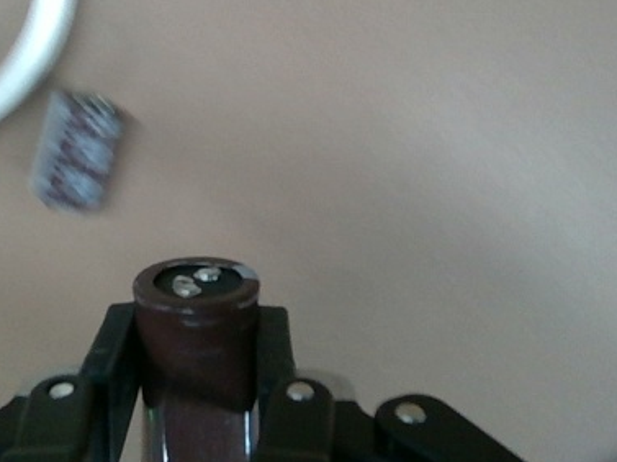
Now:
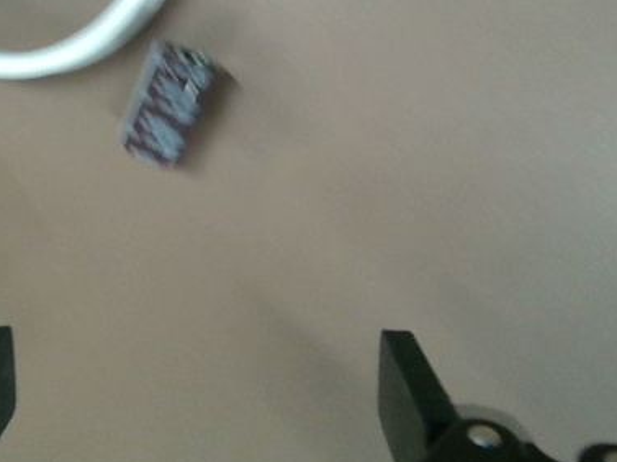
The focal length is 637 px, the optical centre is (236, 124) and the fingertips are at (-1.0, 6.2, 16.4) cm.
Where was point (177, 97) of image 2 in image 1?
[89, 146]
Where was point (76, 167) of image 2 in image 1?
out of view
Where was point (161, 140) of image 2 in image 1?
[79, 189]
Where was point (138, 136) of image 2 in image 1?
[54, 188]
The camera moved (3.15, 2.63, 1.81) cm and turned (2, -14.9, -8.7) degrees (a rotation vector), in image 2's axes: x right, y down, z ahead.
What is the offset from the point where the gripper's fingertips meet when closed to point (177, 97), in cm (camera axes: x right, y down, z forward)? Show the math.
In image 1: (89, 146)
Lens distortion: small
Without the rotation = (89, 146) rotated by (-2, 14.9, 8.7) degrees = (253, 158)
Shift in x = 253 - 177 = 76 px
Pixels from centre = 253 - 236 = 17 px
Depth = (focal length * move right - pixels from centre * move ahead) / shift = (637 * 3.15 - 17 * 1.81) / 76 = (2006.55 - 30.77) / 76 = 1975.78 / 76 = 26.0 cm
Right of the camera = (x - centre x) * depth / focal length = (177 - 236) * 26.0 / 637 = -2.4 cm
Down from the camera = (y - centre y) * depth / focal length = (97 - 124) * 26.0 / 637 = -1.1 cm
From the fingertips = (right, down, depth) - fingertips = (-2.4, -1.1, 26.0) - (-1.0, 6.2, 16.4) = (-1.4, -7.3, 9.6) cm
Between the fingers? no
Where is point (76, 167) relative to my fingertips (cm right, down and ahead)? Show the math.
In image 1: out of view, so can't triangulate
Depth by eye: about 30.4 cm
Right of the camera = (x - centre x) * depth / focal length = (76 - 236) * 30.4 / 637 = -7.6 cm
Down from the camera = (y - centre y) * depth / focal length = (167 - 124) * 30.4 / 637 = 2.1 cm
From the fingertips = (right, down, depth) - fingertips = (-7.6, 2.1, 30.4) - (-1.0, 6.2, 16.4) = (-6.6, -4.1, 14.0) cm
Between the fingers? no
